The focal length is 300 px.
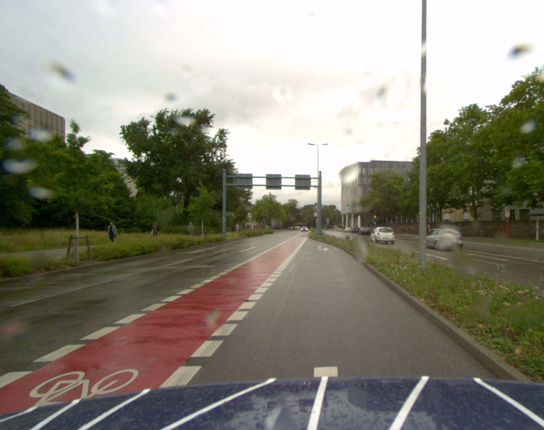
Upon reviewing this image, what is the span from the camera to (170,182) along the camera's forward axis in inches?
1765

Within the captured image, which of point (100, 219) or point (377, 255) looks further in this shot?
point (100, 219)

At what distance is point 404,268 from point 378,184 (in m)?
67.2

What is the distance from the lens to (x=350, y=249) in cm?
1621

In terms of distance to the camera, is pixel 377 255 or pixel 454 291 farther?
pixel 377 255

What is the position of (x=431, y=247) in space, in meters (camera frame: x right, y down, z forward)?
(12.59, 2.54, 21.28)

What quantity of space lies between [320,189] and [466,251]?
18.6 metres

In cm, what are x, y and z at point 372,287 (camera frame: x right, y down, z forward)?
(273, 194, 753)

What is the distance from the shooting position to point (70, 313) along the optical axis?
6883mm

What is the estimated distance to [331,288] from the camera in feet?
25.2

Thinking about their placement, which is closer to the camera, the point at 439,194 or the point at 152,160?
the point at 439,194

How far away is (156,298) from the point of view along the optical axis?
7925 millimetres

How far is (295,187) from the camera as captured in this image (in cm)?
3425

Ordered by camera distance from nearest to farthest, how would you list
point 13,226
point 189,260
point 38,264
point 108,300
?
point 108,300 < point 38,264 < point 189,260 < point 13,226

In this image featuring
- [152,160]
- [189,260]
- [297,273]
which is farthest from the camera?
[152,160]

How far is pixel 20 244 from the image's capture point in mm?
19623

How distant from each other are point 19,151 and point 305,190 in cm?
2301

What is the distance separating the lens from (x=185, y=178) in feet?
136

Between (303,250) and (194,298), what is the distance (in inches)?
501

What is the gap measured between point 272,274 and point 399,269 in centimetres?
458

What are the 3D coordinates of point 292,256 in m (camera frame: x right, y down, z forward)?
(1.27, 2.30, 16.41)

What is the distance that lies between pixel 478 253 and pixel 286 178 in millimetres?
21719

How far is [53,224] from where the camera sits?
3358cm
